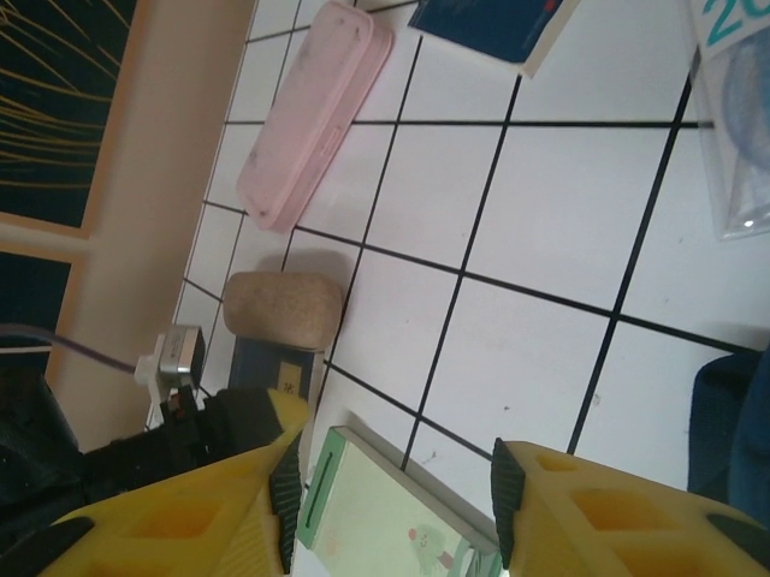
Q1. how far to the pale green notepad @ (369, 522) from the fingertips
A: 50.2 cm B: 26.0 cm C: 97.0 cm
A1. B

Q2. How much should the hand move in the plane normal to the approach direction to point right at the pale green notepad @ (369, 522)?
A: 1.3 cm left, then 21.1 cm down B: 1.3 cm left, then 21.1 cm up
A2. A

